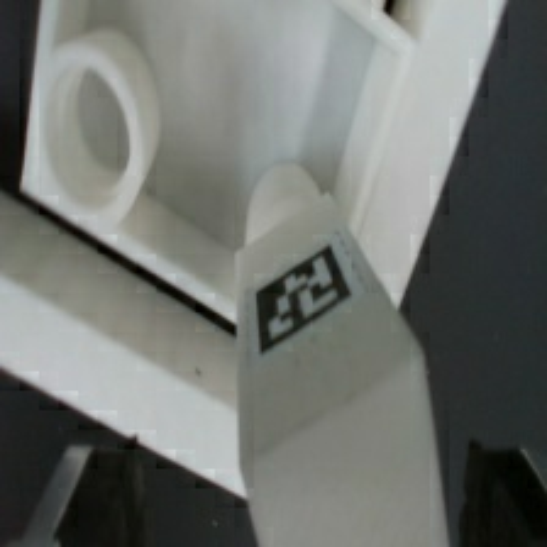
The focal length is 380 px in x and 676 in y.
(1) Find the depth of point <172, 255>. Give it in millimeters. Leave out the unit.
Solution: 139
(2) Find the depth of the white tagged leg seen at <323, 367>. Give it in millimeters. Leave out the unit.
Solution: 75
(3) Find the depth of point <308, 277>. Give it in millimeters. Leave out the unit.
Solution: 96
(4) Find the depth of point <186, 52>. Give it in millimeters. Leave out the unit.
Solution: 138
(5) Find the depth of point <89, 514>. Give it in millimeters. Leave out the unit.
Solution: 71
